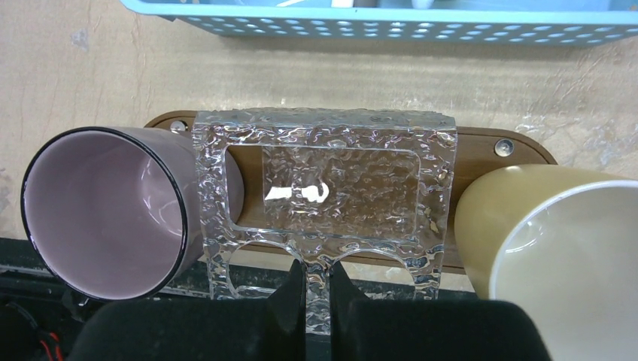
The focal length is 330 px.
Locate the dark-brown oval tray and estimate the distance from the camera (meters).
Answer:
(481, 147), 0.209 meters

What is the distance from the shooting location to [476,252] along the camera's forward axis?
0.440ft

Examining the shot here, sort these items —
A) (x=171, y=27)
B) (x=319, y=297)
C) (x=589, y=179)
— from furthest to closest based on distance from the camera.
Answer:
(x=171, y=27), (x=319, y=297), (x=589, y=179)

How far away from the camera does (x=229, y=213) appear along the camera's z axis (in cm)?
13.6

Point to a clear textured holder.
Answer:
(331, 180)

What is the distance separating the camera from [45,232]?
0.168 metres

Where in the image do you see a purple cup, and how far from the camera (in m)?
(105, 211), 0.202 m

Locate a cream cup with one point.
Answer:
(557, 240)

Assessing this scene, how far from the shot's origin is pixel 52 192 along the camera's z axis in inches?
6.70

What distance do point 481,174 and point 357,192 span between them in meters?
0.123

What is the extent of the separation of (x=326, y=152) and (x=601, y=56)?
216 millimetres

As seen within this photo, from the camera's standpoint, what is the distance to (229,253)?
0.141 m

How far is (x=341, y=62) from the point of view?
0.775 ft

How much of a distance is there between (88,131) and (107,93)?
14.2 centimetres

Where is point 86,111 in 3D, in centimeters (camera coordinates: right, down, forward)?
(-20.0, -6.1, 27.2)

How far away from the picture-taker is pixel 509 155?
0.207m

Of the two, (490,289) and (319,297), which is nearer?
(490,289)

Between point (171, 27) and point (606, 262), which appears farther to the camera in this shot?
point (171, 27)

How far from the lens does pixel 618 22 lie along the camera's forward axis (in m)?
0.140

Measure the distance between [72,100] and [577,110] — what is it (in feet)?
1.277

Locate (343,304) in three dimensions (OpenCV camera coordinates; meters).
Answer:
(0.005, 0.031, 0.085)
